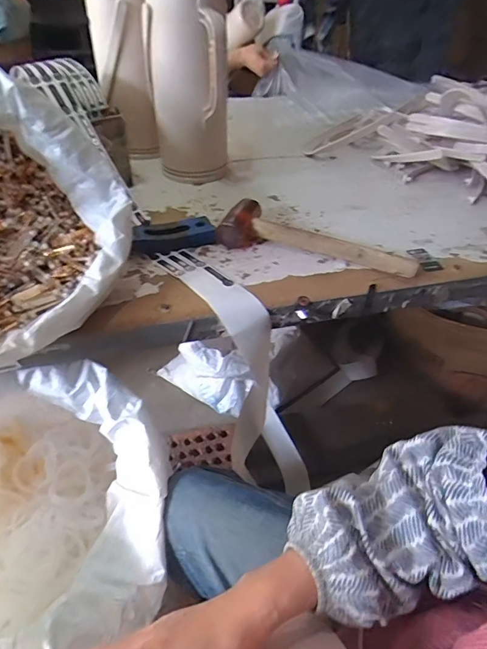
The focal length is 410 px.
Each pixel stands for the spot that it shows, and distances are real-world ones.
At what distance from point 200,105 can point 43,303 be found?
469mm

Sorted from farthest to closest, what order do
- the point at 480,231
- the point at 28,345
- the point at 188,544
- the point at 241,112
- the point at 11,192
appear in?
the point at 241,112, the point at 480,231, the point at 11,192, the point at 188,544, the point at 28,345

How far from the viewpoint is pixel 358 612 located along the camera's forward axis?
30.1 centimetres

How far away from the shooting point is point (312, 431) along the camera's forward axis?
3.586 ft

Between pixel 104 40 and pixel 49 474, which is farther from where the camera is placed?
pixel 104 40

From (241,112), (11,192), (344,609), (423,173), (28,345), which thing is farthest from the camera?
(241,112)

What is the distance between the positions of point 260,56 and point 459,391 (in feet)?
3.912

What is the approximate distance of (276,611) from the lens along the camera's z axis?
0.949 feet

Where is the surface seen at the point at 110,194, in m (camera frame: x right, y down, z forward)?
(-0.171, -0.167, 0.520)

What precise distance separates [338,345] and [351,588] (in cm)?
105.8

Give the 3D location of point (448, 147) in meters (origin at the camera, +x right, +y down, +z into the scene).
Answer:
(0.424, -0.367, 0.846)

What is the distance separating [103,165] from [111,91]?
0.421 m

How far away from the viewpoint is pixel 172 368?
130.6 centimetres

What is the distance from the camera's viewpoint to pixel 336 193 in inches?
35.10

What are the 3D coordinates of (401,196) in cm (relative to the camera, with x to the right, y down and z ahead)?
(31.0, -25.0, 80.1)

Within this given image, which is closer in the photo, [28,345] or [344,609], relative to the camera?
[344,609]

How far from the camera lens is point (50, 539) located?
19.72 inches

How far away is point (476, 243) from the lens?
681 mm

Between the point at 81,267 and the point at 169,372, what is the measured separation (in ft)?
2.777

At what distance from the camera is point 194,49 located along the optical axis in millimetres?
654

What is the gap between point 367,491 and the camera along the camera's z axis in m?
0.361

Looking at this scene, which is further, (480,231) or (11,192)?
(480,231)

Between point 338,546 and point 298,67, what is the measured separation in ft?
4.470
